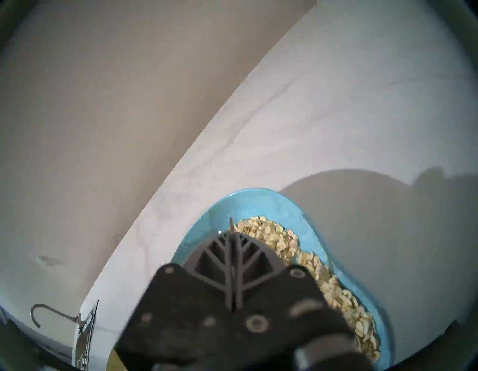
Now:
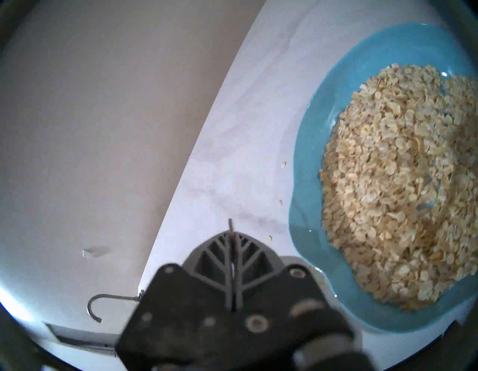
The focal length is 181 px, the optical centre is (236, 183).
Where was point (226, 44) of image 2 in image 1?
[207, 107]
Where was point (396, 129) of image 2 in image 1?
hidden
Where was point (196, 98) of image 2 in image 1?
[170, 148]
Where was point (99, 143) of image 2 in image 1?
[72, 165]
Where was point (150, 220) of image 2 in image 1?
[103, 247]
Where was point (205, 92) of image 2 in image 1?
[179, 144]
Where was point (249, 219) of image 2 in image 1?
hidden
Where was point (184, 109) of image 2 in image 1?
[156, 154]
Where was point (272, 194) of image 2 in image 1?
hidden
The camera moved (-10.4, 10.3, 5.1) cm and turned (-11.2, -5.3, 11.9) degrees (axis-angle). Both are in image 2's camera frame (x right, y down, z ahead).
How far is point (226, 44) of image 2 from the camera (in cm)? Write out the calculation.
Same point in image 1: (207, 107)
Lens distortion: too large to triangulate
Depth by eye ~ 68.7 cm
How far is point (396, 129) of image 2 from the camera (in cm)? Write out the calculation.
Same point in image 1: hidden, so can't triangulate
Depth by eye ~ 13.1 cm
